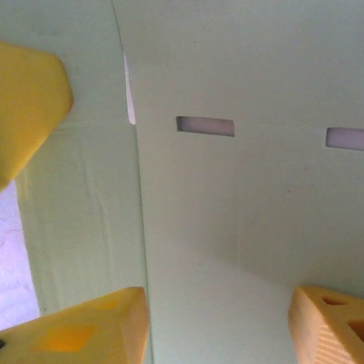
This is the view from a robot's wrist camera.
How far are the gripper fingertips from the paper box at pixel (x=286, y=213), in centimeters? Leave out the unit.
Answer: 3.2
